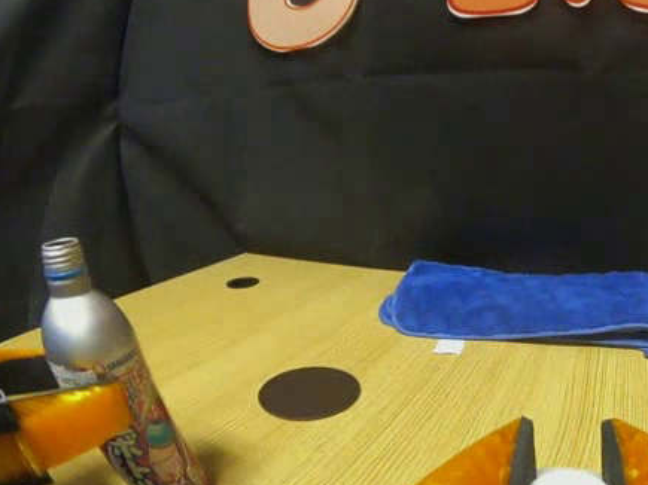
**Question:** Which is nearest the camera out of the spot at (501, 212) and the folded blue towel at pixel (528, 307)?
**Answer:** The folded blue towel at pixel (528, 307)

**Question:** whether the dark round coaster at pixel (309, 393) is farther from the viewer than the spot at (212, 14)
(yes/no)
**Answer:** No

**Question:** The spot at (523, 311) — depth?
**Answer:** Roughly 50.7 centimeters

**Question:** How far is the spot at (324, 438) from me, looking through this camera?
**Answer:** Roughly 37.1 centimeters

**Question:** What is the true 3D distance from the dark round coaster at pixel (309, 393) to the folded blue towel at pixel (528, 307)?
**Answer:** Roughly 27.7 centimeters

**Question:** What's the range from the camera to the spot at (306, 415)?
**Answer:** Roughly 40.7 centimeters

